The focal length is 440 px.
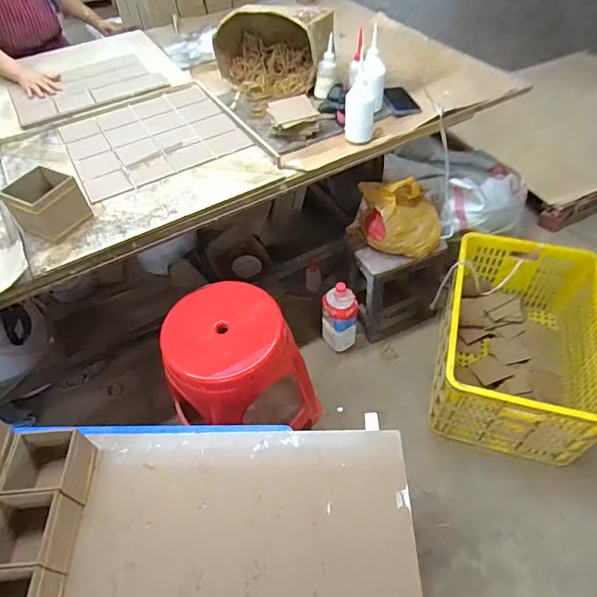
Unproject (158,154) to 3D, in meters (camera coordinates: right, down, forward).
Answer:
(-0.373, -0.383, 1.168)

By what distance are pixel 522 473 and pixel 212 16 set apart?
2.013 meters

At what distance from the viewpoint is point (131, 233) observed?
985 millimetres

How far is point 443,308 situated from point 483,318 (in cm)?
13.2

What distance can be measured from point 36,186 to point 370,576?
40.87 inches

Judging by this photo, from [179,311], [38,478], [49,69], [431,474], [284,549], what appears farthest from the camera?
[49,69]

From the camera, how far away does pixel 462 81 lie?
132.2 cm

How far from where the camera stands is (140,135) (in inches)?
48.45

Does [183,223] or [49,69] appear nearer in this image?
[183,223]

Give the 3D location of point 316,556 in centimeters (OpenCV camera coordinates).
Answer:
(3.1, 45.7, 77.8)

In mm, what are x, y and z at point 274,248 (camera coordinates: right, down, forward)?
(-101, -212, 1848)

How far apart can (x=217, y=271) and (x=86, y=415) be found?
0.702m

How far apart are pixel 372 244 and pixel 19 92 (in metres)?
1.254

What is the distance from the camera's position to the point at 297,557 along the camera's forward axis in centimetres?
77.5

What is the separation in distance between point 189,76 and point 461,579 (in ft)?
5.456

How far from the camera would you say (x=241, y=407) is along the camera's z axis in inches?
42.13

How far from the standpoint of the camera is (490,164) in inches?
61.47

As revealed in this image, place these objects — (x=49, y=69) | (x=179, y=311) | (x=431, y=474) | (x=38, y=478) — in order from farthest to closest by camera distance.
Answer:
(x=49, y=69) → (x=431, y=474) → (x=179, y=311) → (x=38, y=478)

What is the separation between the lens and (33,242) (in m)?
0.980

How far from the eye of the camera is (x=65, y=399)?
148.6 cm

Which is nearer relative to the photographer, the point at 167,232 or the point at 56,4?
the point at 167,232

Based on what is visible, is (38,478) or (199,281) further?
(199,281)

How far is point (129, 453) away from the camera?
91.5cm
